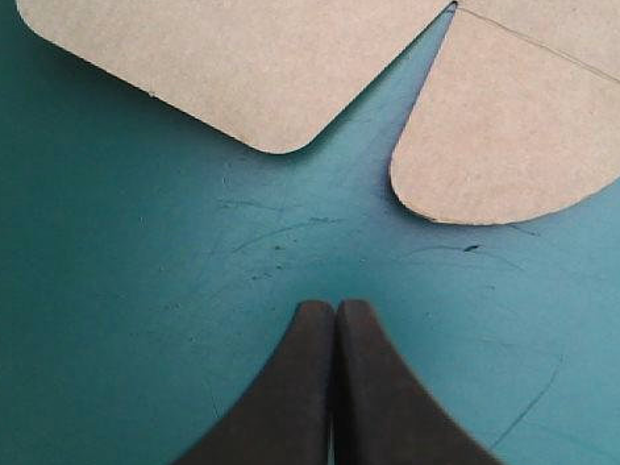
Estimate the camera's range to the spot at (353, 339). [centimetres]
Close to 10 cm.
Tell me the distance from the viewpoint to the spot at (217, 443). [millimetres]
Depth: 77 mm.
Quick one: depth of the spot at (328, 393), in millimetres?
Approximately 98 mm.
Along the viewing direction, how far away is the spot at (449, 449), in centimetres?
It's 8 cm away.
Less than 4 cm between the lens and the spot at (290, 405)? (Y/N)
N
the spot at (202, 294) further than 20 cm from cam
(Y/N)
Y
